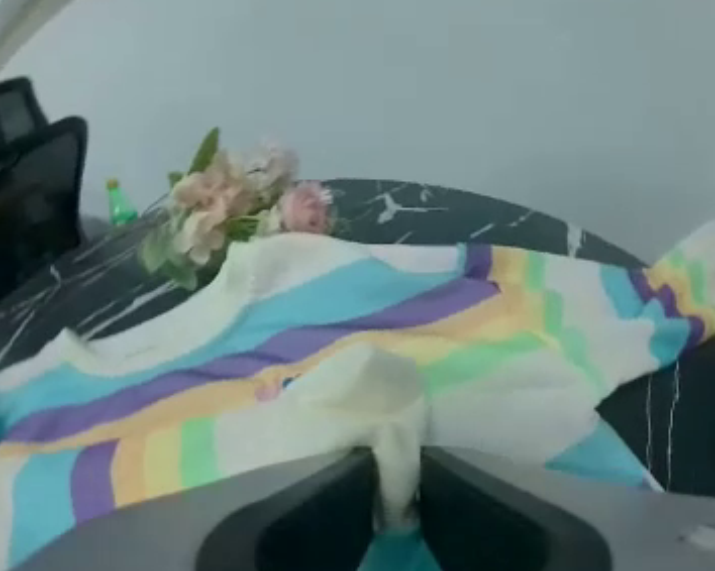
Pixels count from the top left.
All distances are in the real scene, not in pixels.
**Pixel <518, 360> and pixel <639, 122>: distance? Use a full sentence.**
Pixel <639, 122> lies at a distance from pixel <518, 360> of about 67.5 cm.

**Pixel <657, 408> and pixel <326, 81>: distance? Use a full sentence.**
Pixel <326, 81> lies at a distance from pixel <657, 408> of about 76.7 cm.

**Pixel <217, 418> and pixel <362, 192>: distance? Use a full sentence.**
Pixel <362, 192> lies at a distance from pixel <217, 418> of about 32.9 cm.

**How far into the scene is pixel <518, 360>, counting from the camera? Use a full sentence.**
The camera sees pixel <518, 360> at a depth of 14.4 cm.

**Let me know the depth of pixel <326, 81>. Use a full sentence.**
Pixel <326, 81> lies at roughly 61.8 cm from the camera.

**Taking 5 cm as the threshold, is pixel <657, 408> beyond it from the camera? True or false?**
true

